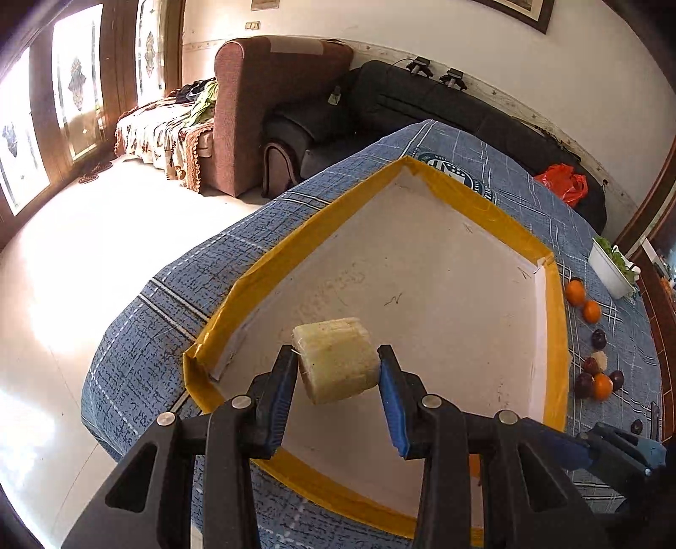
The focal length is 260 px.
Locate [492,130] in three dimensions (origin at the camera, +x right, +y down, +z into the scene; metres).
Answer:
(0.872, -0.867, 1.077)

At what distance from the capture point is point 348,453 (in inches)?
4.80

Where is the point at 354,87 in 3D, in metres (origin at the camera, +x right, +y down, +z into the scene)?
(0.107, -1.190, 1.234)

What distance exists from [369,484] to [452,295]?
0.537ft

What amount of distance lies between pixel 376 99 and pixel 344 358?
1.60 meters

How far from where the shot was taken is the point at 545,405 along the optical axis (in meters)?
0.14

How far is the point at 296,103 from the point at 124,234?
3.968ft

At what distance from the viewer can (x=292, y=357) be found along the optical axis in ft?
0.34

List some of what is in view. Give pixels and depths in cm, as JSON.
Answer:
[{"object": "brown armchair", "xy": [271, 106], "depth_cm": 105.8}, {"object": "pale yellow fruit chunk", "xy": [336, 359], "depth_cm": 10.1}, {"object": "dark sofa", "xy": [444, 106], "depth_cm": 112.2}, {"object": "yellow-rimmed white tray", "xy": [554, 338], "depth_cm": 17.4}, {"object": "blue checked cloth", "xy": [169, 338], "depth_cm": 13.2}]

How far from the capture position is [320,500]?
76mm

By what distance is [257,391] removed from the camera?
0.274ft

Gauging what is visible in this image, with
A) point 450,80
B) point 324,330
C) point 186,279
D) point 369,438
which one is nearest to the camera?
point 324,330

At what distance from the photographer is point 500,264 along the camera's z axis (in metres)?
0.26

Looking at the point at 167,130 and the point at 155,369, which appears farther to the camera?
the point at 167,130

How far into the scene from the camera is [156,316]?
0.14 m

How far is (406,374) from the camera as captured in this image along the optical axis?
9.3cm

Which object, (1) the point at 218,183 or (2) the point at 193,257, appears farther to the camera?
(1) the point at 218,183

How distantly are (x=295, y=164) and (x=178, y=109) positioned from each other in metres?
1.21
